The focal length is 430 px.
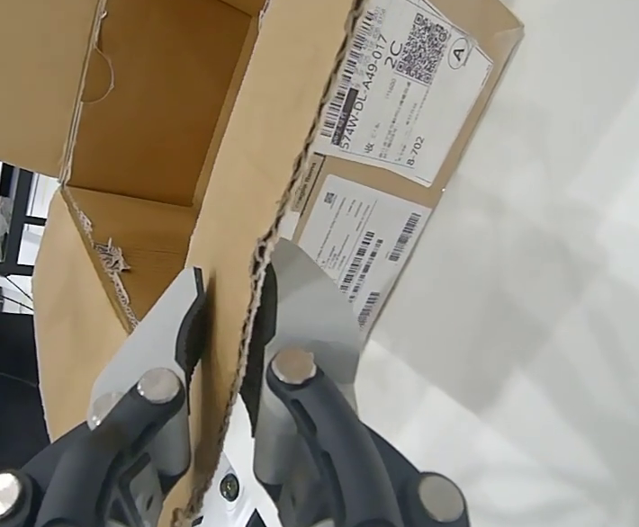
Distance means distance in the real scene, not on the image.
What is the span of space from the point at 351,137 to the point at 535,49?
4.84 inches

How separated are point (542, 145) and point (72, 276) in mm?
321

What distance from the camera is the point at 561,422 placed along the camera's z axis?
237 mm

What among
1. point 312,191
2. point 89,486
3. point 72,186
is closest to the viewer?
point 89,486

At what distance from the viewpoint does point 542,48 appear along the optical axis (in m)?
0.250

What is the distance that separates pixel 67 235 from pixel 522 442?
348 mm

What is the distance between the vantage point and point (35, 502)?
0.207 ft

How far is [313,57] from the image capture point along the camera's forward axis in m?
0.096

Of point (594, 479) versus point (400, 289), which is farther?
point (400, 289)

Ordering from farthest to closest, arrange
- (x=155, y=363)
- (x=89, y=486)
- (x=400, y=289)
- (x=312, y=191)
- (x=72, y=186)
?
(x=72, y=186)
(x=400, y=289)
(x=312, y=191)
(x=155, y=363)
(x=89, y=486)

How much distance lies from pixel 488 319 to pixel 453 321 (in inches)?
0.83

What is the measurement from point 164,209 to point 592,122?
37.0 centimetres

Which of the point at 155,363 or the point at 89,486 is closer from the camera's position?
the point at 89,486

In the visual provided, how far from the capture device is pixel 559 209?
24.3 centimetres

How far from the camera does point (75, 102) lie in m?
0.386

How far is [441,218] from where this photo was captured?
0.952 ft

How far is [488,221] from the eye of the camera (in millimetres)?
269

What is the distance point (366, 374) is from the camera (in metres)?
0.326

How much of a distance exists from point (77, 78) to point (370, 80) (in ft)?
1.048

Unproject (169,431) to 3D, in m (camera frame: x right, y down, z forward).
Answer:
(-0.028, 0.032, 0.078)

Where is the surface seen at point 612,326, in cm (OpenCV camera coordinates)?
(13.5, 3.0, 22.4)

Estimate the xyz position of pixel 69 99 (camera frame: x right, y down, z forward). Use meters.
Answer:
(-0.242, -0.157, 0.383)

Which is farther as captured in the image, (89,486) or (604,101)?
(604,101)
